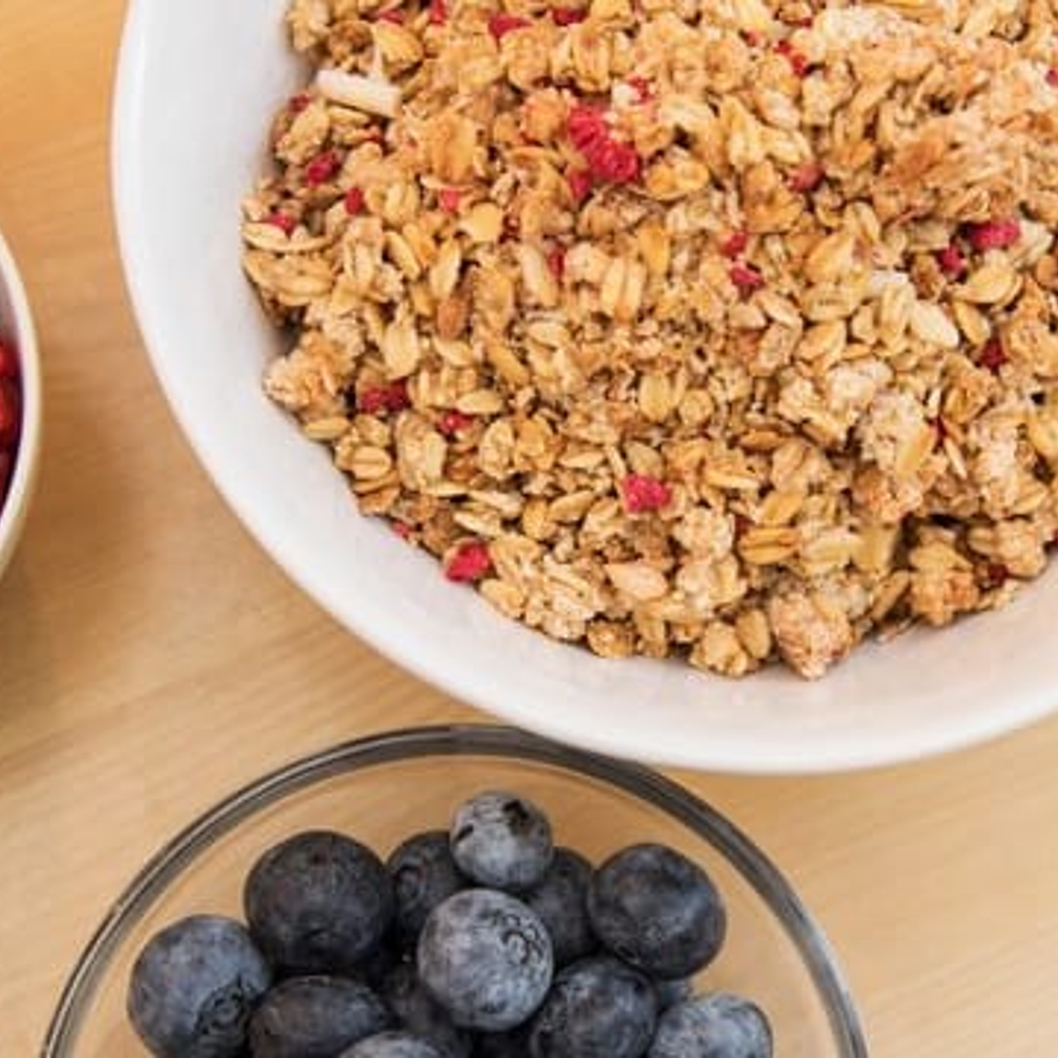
Query: How wide does the blueberry at (318,903) measure?
Result: 0.7 in.
